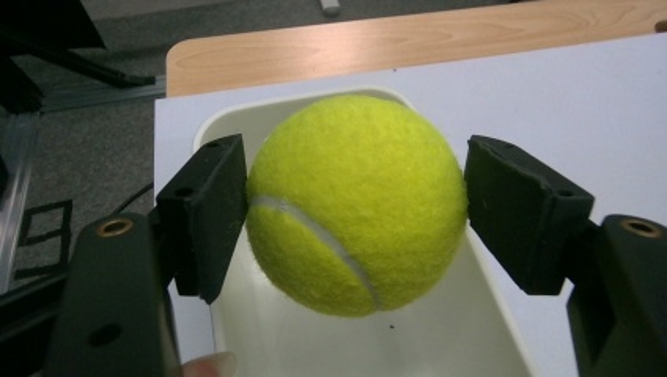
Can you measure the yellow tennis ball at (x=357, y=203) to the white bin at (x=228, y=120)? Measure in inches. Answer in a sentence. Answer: Between the yellow tennis ball at (x=357, y=203) and the white bin at (x=228, y=120), the distance is 4.2 in.
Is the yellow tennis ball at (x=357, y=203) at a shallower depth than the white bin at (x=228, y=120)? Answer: yep
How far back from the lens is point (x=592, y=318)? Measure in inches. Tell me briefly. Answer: Along the camera's viewing axis, point (x=592, y=318) is 2.5 in out.
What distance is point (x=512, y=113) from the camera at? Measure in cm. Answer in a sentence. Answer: Relative to the camera, point (x=512, y=113) sits at a depth of 28.5 cm.
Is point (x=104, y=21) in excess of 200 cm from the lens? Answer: nope
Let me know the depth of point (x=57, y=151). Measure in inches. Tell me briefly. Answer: Point (x=57, y=151) has a depth from the camera of 40.6 in.
